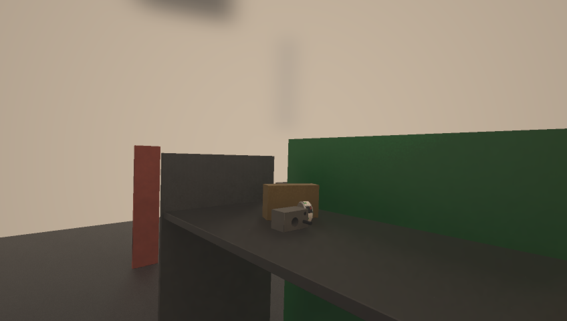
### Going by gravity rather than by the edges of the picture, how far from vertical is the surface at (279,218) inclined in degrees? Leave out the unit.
0

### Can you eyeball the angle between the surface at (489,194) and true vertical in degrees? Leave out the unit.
0

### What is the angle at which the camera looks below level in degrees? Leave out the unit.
1

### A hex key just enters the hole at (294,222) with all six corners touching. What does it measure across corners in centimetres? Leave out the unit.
3

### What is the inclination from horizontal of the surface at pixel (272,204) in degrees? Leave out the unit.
90

